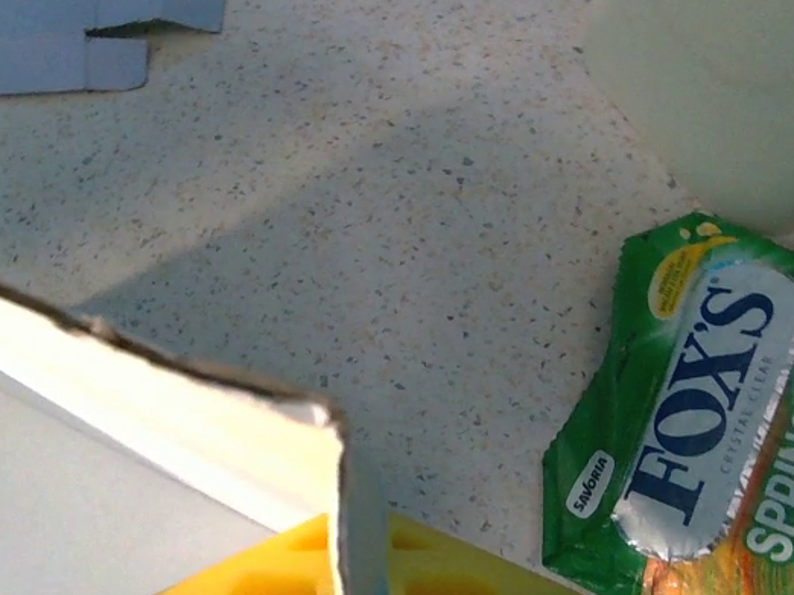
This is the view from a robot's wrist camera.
To line up with the green snack bag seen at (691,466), the gripper must shift right.
Counting only the direction the gripper points, the green snack bag is ahead of the jaw tips by 71mm.
To line up with the open-sided box seen at (58,469), the gripper must shift left.
To be level with the open-sided box seen at (58,469), the gripper must still advance 112mm.
